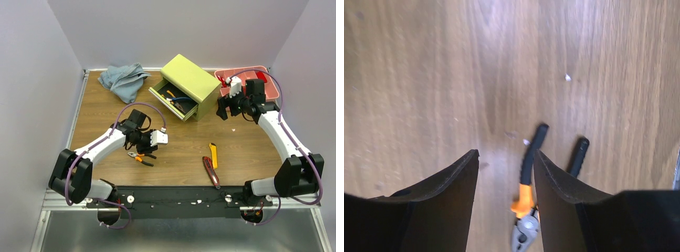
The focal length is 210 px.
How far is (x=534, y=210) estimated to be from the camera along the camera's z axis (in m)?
0.205

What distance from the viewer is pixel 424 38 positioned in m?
0.183

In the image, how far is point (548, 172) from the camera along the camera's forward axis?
99 mm

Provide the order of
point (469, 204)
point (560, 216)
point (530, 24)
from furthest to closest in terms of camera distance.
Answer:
point (530, 24)
point (469, 204)
point (560, 216)

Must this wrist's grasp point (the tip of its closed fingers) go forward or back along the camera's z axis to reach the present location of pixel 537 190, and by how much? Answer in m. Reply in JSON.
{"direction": "back", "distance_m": 0.031}

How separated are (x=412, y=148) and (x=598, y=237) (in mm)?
203

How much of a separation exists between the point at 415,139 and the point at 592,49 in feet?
0.613

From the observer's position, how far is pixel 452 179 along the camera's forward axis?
91 mm

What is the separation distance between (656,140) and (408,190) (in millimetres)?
210

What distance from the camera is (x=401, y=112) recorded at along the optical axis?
199mm

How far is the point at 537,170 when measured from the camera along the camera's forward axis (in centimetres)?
11.7

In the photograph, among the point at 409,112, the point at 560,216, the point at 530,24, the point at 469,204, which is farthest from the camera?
the point at 409,112

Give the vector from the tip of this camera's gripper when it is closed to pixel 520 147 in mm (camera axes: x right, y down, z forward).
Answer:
(13, -1, 51)

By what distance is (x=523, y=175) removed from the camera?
195 millimetres

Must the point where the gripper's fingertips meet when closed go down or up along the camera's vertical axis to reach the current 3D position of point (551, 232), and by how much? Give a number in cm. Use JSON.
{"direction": "down", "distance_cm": 2.0}

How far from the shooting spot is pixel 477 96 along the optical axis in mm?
192

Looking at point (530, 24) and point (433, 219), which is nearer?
point (433, 219)

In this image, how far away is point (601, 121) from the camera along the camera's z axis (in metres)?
0.191

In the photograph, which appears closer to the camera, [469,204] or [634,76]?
[469,204]

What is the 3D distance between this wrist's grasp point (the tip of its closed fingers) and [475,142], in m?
0.061

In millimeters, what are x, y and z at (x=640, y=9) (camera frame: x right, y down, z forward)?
(106, -99, 170)

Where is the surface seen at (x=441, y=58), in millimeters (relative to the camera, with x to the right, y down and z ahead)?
(-66, -64, 186)

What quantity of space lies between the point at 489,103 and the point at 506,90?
20 millimetres

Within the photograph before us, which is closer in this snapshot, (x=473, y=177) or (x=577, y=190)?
(x=577, y=190)

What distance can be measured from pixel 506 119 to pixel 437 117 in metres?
0.067

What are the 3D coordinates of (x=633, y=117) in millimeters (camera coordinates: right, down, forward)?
(111, -10, 189)

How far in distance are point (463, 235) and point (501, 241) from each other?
137mm
